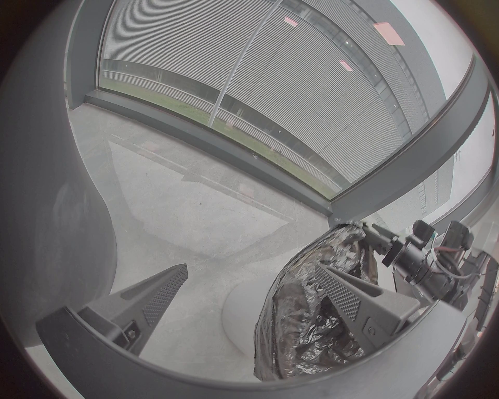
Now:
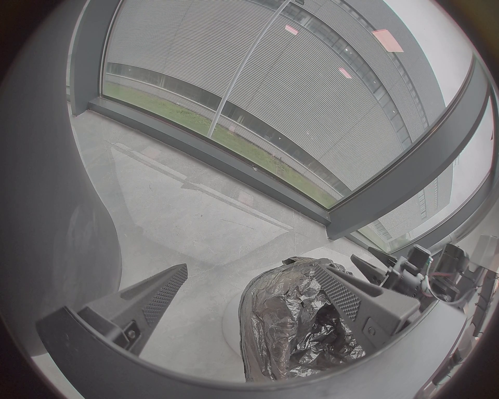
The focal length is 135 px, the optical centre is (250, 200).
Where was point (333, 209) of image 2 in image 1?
[334, 200]
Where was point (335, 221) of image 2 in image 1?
[337, 213]
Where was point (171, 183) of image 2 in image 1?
[168, 171]
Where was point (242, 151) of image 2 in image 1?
[242, 139]
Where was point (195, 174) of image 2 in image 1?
[193, 162]
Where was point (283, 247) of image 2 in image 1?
[284, 237]
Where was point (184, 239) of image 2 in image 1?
[182, 227]
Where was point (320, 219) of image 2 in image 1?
[321, 210]
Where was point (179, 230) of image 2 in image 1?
[177, 219]
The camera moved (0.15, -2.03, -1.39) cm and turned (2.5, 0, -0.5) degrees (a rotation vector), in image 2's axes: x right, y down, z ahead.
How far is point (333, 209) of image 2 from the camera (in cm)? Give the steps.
In image 1: (334, 200)
Lens distortion: too large to triangulate
Depth by eye ~ 70.4 cm
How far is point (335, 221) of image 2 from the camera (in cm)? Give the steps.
In image 1: (337, 213)
Lens distortion: too large to triangulate
Depth by eye ~ 65.9 cm
